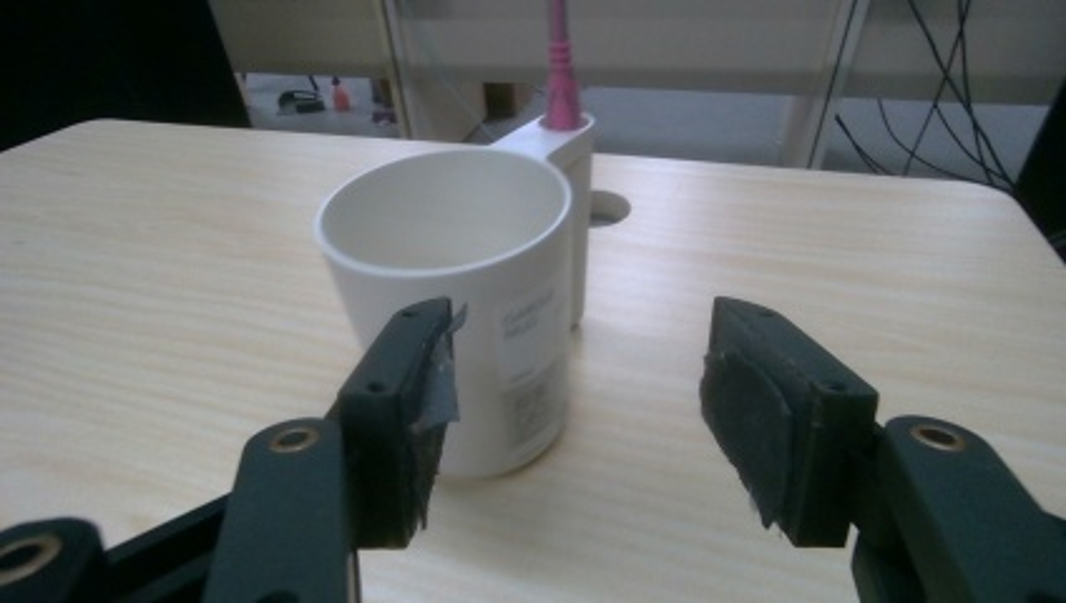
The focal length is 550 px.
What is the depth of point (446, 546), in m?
0.182
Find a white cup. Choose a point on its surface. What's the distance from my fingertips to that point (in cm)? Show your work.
Where the fingertips would meet: pixel (575, 334), depth ≈ 11.2 cm
White cup: pixel (448, 222), depth ≈ 20.1 cm
Forward = object depth - fingertip depth = 20.1 - 11.2 = 8.9 cm
Right of the fingertips ≈ -4.0 cm
Down from the fingertips ≈ -3.6 cm
Straight-line distance = sqrt(forward^2 + right^2 + down^2) = sqrt(8.9^2 + (-4.0)^2 + (-3.6)^2) = 10.4 cm
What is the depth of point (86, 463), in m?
0.216
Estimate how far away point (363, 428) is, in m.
0.071
